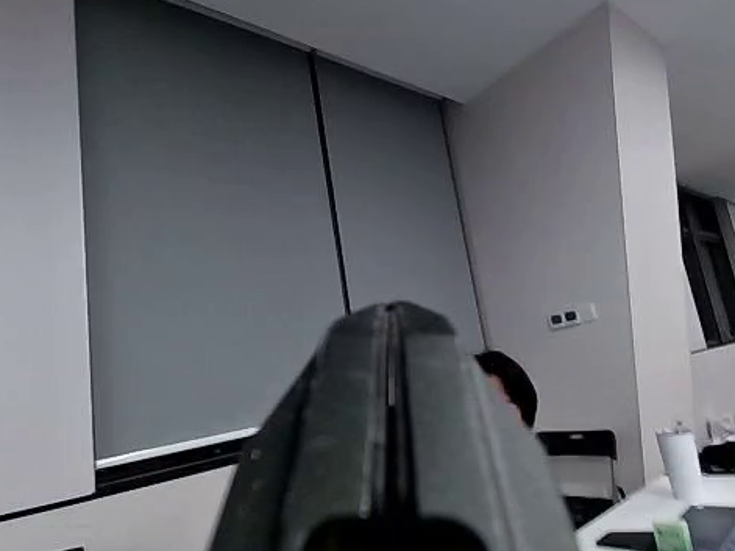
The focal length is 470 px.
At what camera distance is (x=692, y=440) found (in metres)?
1.149

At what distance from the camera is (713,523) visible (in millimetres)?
946

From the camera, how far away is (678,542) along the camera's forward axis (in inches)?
31.98

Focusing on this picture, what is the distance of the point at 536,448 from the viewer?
6.4 centimetres
